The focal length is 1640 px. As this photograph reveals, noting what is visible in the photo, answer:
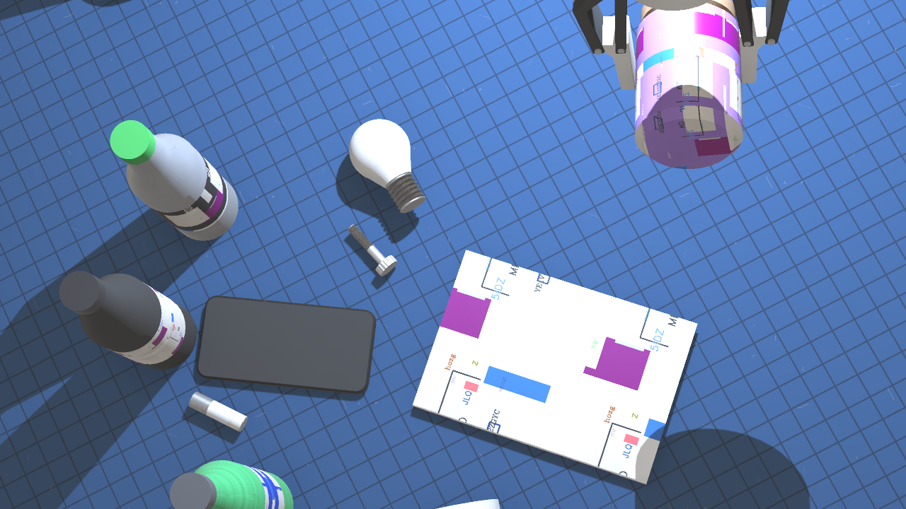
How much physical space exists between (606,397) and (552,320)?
7.9 centimetres

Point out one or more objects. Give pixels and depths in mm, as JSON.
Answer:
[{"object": "phone", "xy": [287, 344], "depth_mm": 1406}, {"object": "bottle", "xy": [130, 318], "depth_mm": 1264}]

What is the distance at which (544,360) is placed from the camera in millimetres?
1382

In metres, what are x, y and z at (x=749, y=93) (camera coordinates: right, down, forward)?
(0.257, -0.139, 1.419)

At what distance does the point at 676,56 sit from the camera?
3.527 feet

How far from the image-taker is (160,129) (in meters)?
1.463

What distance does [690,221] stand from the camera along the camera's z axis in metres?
1.402

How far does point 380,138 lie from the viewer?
1.388m

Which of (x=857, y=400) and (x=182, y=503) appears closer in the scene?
(x=182, y=503)

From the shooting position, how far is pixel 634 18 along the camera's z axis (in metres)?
1.441

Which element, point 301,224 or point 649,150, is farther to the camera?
point 301,224

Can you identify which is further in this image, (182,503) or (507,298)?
(507,298)

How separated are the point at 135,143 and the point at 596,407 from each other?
0.440 m

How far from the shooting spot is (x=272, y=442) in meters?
1.400

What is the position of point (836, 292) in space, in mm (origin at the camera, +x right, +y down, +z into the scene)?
(322, 32, 1379)

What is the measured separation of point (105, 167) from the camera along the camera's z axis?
1.461 metres

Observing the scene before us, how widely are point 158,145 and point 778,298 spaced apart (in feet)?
1.740

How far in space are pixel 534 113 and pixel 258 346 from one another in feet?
1.026
